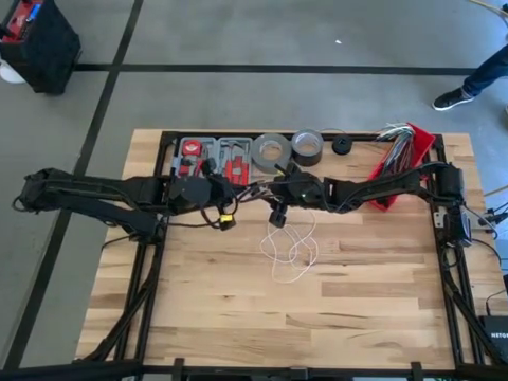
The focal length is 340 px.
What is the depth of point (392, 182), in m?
0.76
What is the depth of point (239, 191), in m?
0.88
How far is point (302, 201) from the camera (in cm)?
88.9
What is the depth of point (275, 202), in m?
0.93
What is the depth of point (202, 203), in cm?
78.9
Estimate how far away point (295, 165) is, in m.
0.95
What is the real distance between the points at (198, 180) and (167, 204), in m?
0.08
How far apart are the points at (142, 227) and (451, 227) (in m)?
0.83
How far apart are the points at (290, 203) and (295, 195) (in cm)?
3.3
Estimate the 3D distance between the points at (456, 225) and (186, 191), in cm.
68.5
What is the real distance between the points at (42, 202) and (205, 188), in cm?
34.8
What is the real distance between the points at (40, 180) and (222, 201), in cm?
39.5
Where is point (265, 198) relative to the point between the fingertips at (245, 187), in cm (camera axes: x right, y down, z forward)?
4.9, 3.0, 5.2
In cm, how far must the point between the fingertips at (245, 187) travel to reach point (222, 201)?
9.2
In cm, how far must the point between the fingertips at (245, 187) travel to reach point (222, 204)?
9.3
